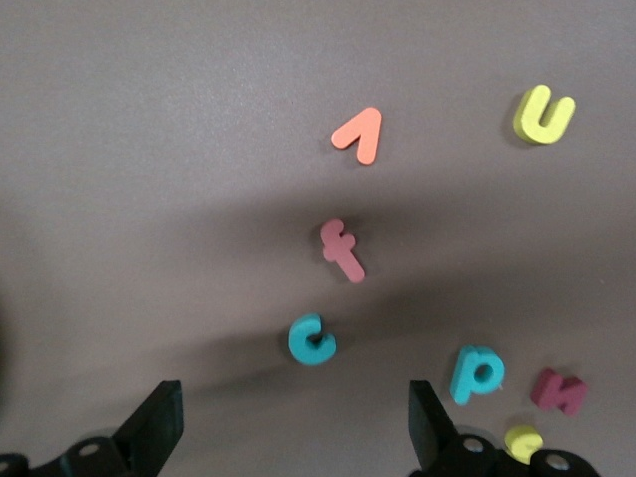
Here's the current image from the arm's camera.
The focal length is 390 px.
Please tell me the depth of the dark red letter located at [559, 391] as seen from the camera.

8.3 inches

Please tell me the depth of the teal p-shaped letter located at [476, 372] as seen from the camera.

8.3 inches

Please tell me the depth of point [376, 322] as seen from the camera.

8.0 inches

Please tell me the depth of the salmon f-like letter located at [344, 250] as seen from the camera.

7.4 inches

